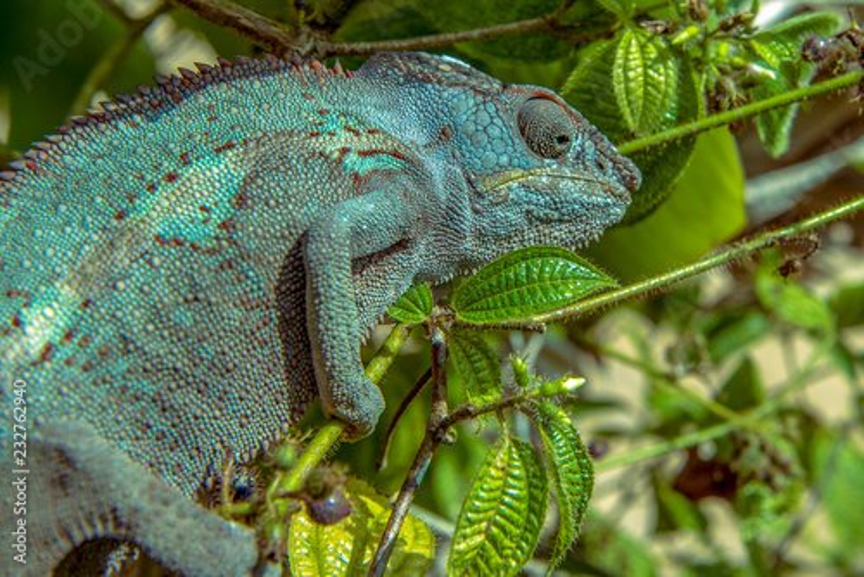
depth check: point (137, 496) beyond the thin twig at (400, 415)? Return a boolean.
False
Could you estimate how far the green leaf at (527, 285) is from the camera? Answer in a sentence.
The depth is 29.3 centimetres.
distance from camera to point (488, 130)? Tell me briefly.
Roughly 31.3 centimetres from the viewpoint.
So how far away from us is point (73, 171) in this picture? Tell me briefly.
28.5 centimetres, roughly.
